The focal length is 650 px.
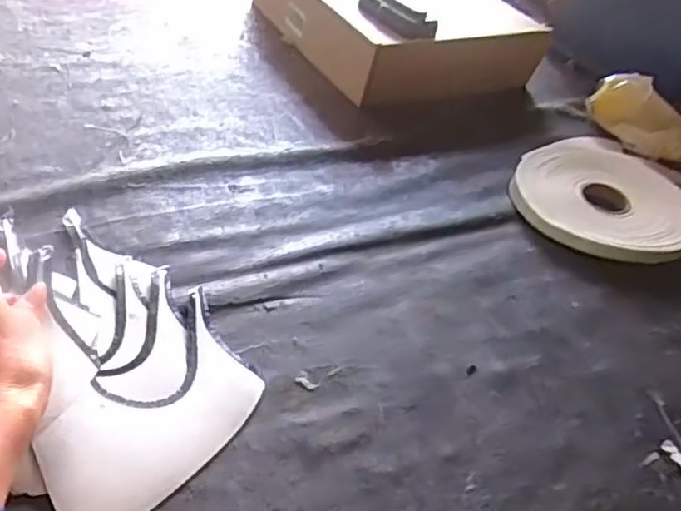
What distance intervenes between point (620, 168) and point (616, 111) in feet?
0.512

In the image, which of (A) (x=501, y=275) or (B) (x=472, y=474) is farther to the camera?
(A) (x=501, y=275)

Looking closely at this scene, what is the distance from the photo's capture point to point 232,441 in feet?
1.416

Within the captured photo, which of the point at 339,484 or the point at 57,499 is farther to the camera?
the point at 339,484

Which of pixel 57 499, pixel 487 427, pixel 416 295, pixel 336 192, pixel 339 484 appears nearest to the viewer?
pixel 57 499

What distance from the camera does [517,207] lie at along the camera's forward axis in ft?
2.395

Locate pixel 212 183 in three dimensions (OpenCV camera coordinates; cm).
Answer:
(-12.9, -7.2, 63.2)

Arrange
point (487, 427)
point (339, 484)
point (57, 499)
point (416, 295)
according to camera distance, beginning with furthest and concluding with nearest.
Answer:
point (416, 295) → point (487, 427) → point (339, 484) → point (57, 499)

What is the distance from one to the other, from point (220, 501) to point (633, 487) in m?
0.281

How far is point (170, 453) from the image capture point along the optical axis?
1.331ft

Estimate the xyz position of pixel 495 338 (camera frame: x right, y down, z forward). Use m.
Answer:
(0.120, 0.067, 0.569)

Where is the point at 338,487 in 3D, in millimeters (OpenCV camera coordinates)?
(-4, 151, 431)

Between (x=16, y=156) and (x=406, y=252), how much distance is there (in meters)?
0.388

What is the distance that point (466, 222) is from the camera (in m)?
0.695

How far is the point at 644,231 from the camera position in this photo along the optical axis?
719mm

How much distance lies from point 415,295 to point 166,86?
39.8 cm

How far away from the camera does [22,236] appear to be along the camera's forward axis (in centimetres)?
51.1

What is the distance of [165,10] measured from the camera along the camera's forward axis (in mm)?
949

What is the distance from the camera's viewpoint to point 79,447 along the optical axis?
0.383 meters

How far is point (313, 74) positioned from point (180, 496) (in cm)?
63.7

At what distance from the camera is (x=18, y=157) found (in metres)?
0.583

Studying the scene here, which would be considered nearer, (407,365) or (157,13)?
(407,365)

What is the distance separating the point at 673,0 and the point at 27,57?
0.888 meters
